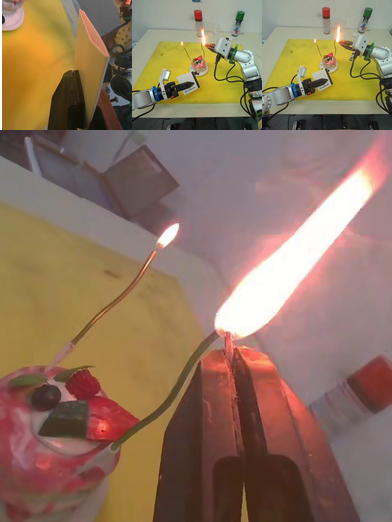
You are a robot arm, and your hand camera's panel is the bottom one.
1. Say the depth of the flaring match at 228,344. Use cm. Number only.
9.4
2. Is pixel 49,380 nearer to the point the photo was taken from than pixel 12,163?
Yes
3. Pixel 12,163 and pixel 250,327: distance, in cm? Number only.
60.1
4. Where along the depth axis is pixel 250,327, counting from the camera, in cm? Number only.
10.1
5. Judging by depth only, is pixel 63,459 nearer to the viewer than pixel 161,371?
Yes
6. Say the depth of pixel 290,446. Use cm. Number only.
6.0
